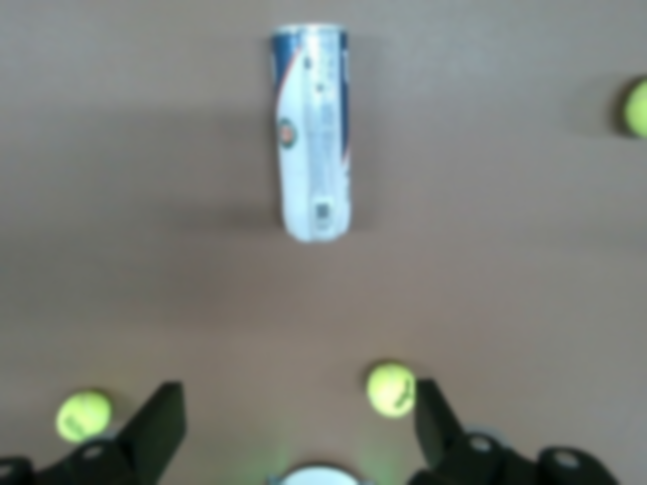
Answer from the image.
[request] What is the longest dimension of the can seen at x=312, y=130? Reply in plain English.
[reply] It's 20.8 centimetres long.
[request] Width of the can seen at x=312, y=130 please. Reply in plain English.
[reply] Somewhere near 7.1 centimetres.
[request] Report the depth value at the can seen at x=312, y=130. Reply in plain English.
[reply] Looks like 37.6 centimetres.
